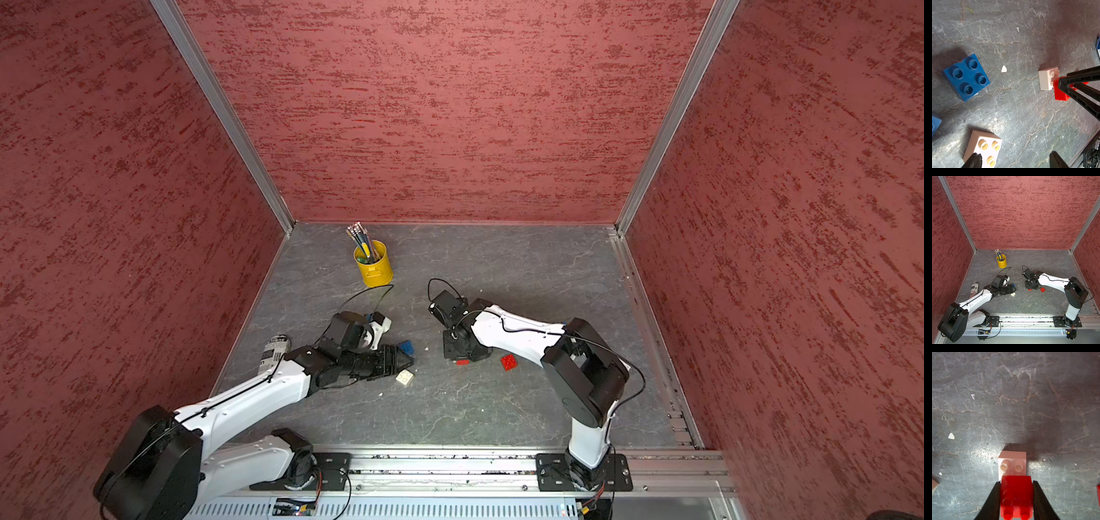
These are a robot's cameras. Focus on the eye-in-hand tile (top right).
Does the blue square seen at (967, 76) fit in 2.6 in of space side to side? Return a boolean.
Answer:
true
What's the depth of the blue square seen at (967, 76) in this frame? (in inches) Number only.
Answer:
4.2
